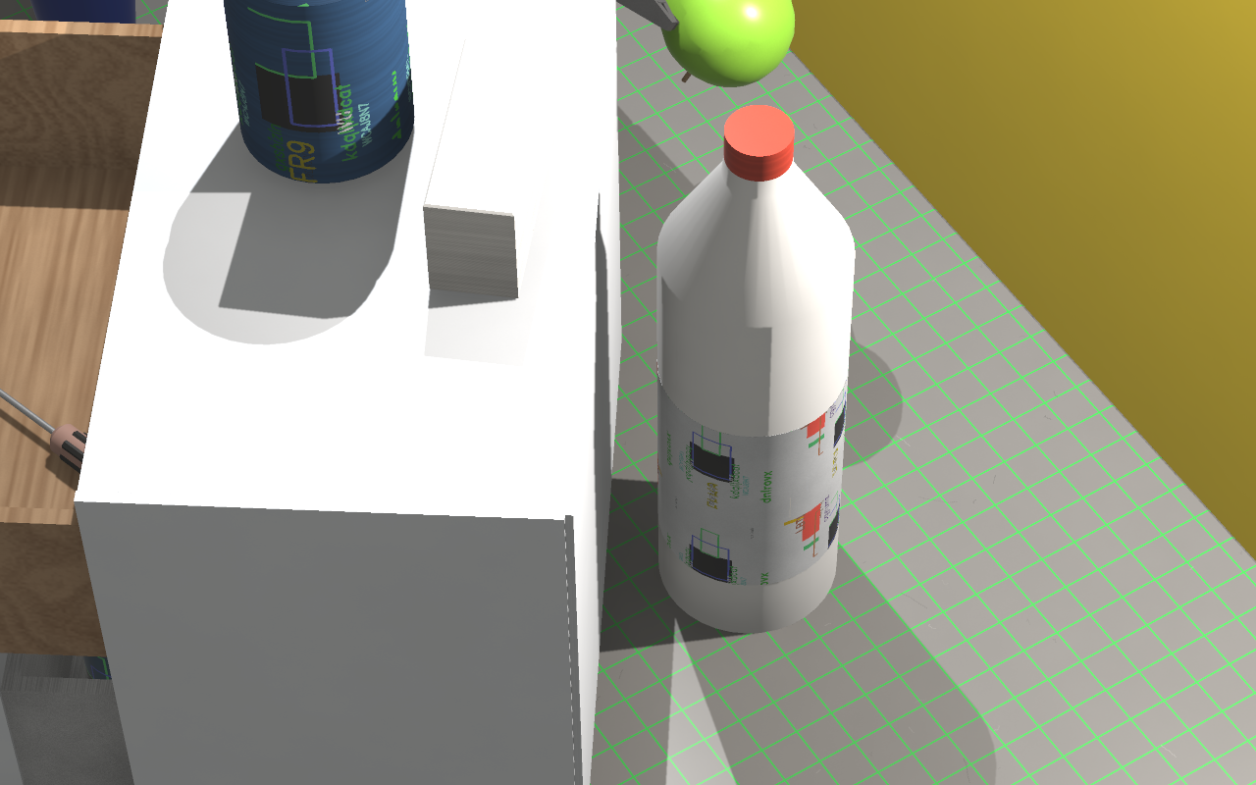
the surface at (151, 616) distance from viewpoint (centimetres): 155
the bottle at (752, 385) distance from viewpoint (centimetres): 161
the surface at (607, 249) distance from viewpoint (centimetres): 170
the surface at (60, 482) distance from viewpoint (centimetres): 165
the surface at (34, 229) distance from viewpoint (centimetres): 175
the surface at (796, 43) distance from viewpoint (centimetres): 231
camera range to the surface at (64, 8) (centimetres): 194
